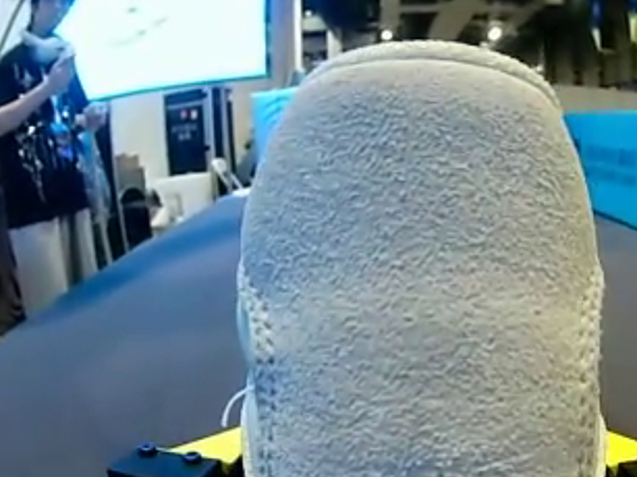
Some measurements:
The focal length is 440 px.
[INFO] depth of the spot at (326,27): 5.95 meters.
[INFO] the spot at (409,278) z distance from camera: 0.07 meters.
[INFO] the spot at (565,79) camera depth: 5.61 meters.
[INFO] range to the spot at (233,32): 1.77 meters.
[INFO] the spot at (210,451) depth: 0.10 meters.
